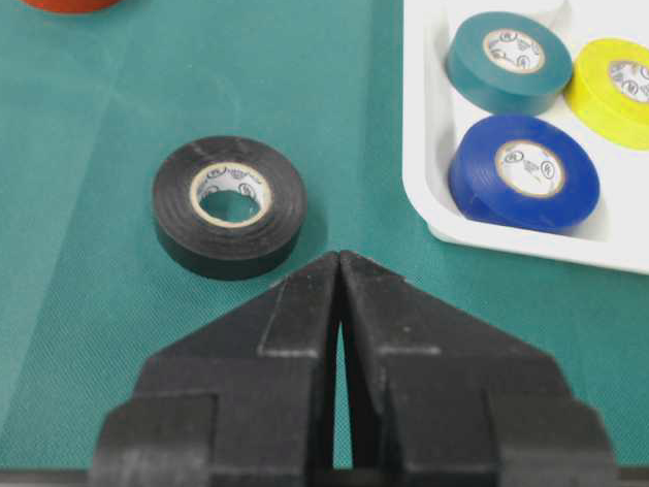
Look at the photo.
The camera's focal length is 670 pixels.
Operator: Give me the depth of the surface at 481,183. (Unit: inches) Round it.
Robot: 12 inches
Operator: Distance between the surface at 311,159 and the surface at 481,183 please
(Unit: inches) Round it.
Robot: 3 inches
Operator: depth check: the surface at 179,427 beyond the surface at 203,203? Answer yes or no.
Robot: no
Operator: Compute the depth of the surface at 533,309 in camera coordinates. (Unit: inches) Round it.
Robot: 12 inches
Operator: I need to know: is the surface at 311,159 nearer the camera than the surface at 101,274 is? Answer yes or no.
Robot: no
